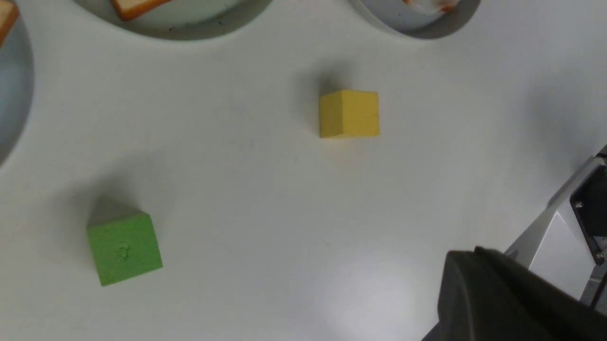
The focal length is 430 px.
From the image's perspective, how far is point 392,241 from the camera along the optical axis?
38.5 centimetres

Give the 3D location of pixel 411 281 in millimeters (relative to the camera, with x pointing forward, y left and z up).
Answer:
(393, -97, -96)

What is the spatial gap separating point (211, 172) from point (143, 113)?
0.061 metres

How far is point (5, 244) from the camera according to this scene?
0.818 feet

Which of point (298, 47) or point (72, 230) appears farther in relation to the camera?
point (298, 47)

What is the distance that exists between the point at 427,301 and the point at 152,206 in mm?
262

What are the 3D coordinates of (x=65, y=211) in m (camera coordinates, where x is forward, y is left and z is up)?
(0.265, 0.147, -0.022)

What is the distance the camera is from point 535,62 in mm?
497

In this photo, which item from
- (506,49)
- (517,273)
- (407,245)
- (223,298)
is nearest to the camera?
(517,273)

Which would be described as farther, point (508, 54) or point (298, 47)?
point (508, 54)

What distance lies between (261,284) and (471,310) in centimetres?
24.9

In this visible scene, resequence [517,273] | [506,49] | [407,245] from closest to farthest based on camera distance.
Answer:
[517,273] → [407,245] → [506,49]

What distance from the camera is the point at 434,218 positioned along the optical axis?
41.0 cm

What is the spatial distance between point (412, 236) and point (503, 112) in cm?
18.4

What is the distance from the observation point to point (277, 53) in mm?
340

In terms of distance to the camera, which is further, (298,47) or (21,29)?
(298,47)

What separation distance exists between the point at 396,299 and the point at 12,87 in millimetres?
327

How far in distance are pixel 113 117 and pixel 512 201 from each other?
1.315 feet

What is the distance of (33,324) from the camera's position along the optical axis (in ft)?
0.833

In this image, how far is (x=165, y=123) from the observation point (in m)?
0.296

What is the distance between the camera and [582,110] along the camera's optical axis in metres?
0.537

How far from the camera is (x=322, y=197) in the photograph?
352 mm

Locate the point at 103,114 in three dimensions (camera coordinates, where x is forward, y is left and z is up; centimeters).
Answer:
(27.8, 13.0, 3.9)
